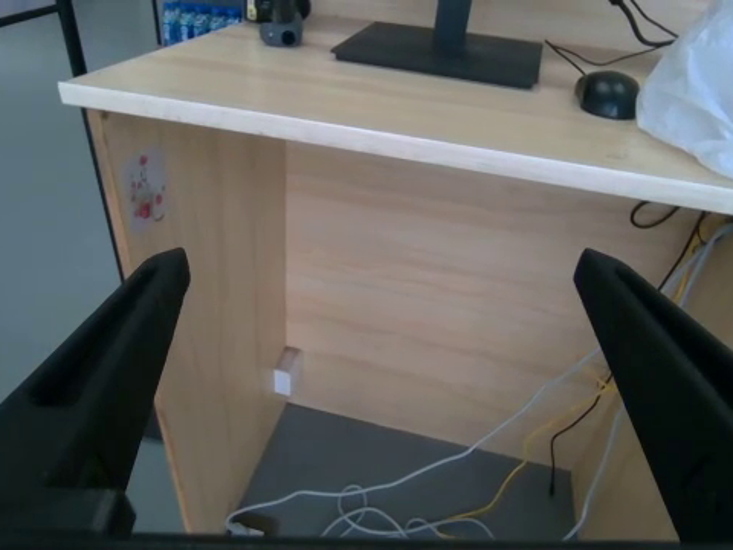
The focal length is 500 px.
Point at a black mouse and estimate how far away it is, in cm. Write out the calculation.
Pixel: (605, 90)
Opposite edges: (575, 88), (635, 98)
Apparent size = sqrt((635 - 575)^2 + (98 - 88)^2) = 61 px
Real size: about 5.3 cm
Depth = focal length * real size / apparent size = 500 * 5.3 / 61 = 43.4 cm
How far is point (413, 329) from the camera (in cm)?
100.4
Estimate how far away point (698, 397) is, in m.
0.084
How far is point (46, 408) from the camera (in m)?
0.079
